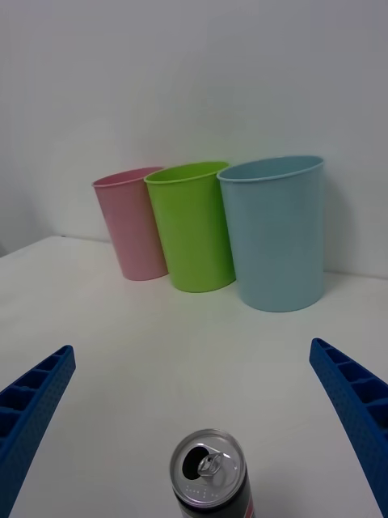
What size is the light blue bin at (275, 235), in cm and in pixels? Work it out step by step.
Actual size: about 26.6 cm
Edge pixels: (268, 159), (296, 310)
Apparent size = sqrt((296 - 268)^2 + (310 - 159)^2) = 154 px
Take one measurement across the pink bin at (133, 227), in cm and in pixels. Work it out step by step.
Actual size: about 25.9 cm
Edge pixels: (127, 171), (133, 280)
Apparent size = sqrt((133 - 127)^2 + (280 - 171)^2) = 109 px
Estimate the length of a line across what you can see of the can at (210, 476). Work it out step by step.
Actual size: about 5.0 cm
Edge pixels: (172, 483), (246, 470)
Apparent size = sqrt((246 - 172)^2 + (483 - 470)^2) = 75 px
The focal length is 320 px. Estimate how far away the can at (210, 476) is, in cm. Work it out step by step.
Distance from the camera = focal length * actual size / apparent size = 320 * 5.0 / 75 = 21.3 cm
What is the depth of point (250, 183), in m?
0.435
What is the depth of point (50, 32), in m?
0.757
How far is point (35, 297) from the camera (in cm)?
73.8
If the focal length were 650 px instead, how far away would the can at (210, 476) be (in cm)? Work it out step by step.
Distance from the camera = focal length * actual size / apparent size = 650 * 5.0 / 75 = 43.3 cm
